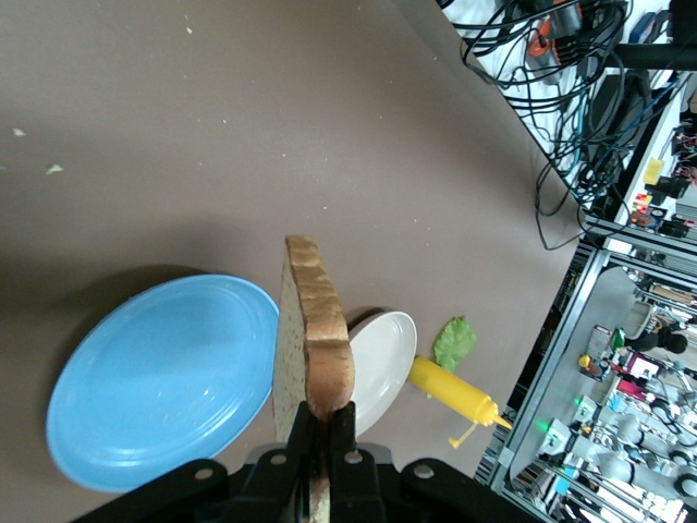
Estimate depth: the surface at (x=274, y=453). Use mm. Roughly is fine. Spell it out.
one hundred twenty millimetres

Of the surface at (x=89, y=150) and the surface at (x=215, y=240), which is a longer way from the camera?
the surface at (x=215, y=240)

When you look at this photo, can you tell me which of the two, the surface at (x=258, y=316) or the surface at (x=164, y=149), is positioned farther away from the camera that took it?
the surface at (x=258, y=316)

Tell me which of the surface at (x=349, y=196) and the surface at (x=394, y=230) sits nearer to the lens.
the surface at (x=349, y=196)

